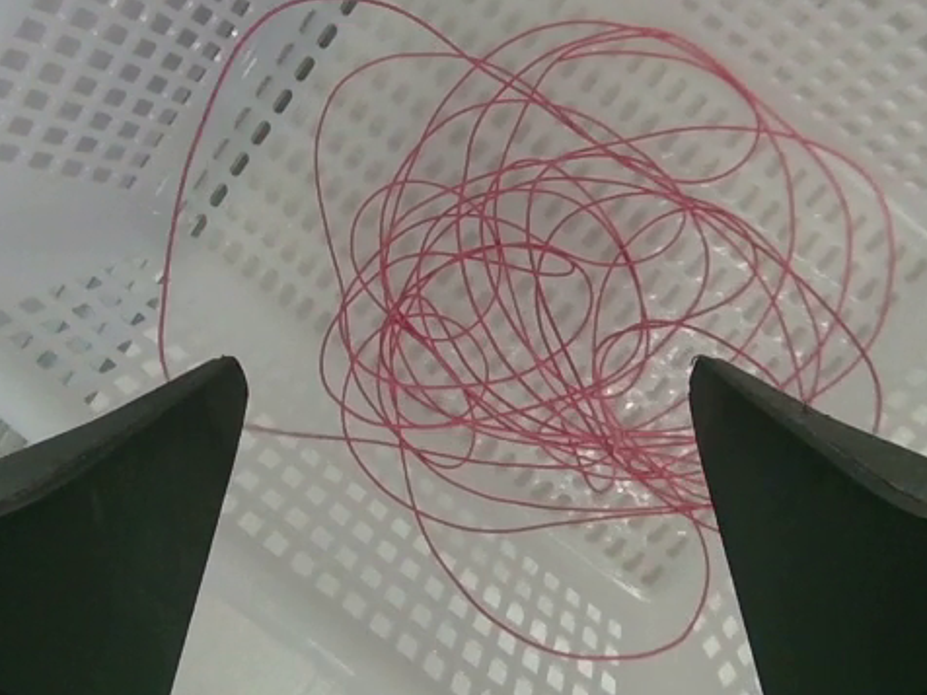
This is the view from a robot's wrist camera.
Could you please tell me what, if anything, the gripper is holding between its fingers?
The gripper isn't gripping anything between its fingers, though some of the thin red strand passes by or behind them.
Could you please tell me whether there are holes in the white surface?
Yes, there are many.
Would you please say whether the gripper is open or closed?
The gripper is open, with its two dark fingers set well apart.
Please say whether the white perforated basket located at [78, 43] lies to the right of the robot's hand. True or false?
false
